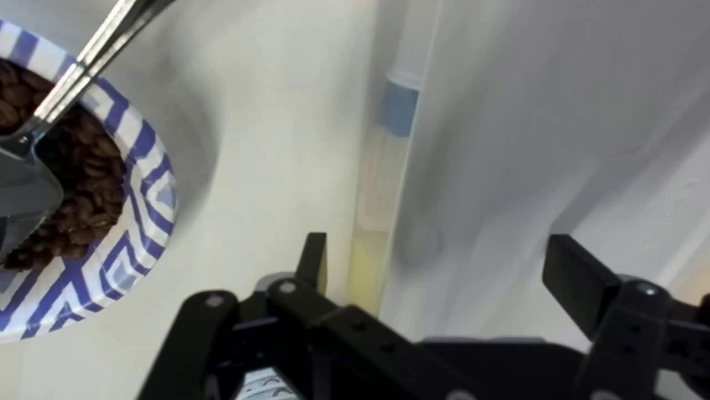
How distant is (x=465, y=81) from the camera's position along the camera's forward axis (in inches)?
8.93

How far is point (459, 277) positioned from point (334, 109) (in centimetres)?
20.2

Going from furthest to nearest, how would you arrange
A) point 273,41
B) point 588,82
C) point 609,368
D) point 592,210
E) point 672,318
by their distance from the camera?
1. point 592,210
2. point 588,82
3. point 273,41
4. point 672,318
5. point 609,368

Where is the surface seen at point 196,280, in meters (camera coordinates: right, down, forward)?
(-0.103, 0.051, 0.260)

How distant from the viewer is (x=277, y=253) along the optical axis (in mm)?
270

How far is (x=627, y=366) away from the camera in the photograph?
0.257ft

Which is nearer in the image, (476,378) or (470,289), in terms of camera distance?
(476,378)

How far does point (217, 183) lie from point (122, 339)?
0.438ft

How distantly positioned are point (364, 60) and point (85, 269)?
0.577 feet

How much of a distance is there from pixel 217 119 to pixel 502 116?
0.169 m

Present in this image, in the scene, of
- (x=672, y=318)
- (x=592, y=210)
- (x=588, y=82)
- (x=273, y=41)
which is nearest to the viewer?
(x=672, y=318)

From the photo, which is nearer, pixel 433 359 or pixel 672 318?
pixel 433 359

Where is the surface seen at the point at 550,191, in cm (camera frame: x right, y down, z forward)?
(15.5, -0.8, 32.9)

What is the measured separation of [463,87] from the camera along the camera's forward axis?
22.9 centimetres

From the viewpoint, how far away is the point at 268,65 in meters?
0.196

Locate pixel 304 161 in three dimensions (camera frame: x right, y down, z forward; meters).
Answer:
(-0.031, -0.023, 0.235)

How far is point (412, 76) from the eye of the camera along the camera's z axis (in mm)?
219

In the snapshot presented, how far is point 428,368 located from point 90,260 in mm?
194

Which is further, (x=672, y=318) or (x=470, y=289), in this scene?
(x=470, y=289)

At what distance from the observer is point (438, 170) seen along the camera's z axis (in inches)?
10.31

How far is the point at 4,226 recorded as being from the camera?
15.9 cm

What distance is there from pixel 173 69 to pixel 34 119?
0.057 m

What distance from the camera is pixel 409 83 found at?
22.1cm
